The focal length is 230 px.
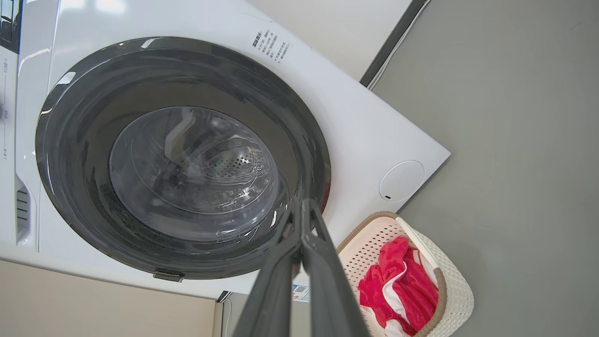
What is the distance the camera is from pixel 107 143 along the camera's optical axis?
1.209 feet

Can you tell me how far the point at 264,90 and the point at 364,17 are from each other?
0.593m

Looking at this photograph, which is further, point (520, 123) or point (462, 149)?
point (462, 149)

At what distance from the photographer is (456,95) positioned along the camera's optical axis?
56.3 cm

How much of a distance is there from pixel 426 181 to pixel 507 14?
0.445m

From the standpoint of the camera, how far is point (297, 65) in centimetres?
35.8

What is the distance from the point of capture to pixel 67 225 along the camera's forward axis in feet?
1.474

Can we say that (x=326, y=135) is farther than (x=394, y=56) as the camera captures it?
No

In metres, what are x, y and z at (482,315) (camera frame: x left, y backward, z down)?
(-0.311, -0.372, 0.246)

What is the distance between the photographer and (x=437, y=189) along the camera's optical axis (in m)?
0.526

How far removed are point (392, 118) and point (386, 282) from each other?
12.75 inches

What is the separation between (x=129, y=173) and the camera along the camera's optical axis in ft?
1.412

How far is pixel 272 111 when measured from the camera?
0.367 metres

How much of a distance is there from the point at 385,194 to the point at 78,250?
706 millimetres

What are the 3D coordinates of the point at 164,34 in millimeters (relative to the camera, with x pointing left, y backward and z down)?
(192, -315, -193)

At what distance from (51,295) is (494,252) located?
156.7cm

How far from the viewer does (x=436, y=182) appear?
1.749 feet

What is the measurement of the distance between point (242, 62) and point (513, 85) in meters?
0.543

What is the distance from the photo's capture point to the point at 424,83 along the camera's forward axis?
0.666 meters

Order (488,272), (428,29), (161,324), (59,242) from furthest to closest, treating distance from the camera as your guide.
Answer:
(161,324) > (428,29) > (59,242) > (488,272)

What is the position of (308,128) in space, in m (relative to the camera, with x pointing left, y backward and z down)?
(-0.015, -0.392, -0.071)

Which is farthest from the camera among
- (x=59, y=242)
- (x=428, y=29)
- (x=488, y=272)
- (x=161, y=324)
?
(x=161, y=324)

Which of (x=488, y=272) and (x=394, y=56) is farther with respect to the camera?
(x=394, y=56)
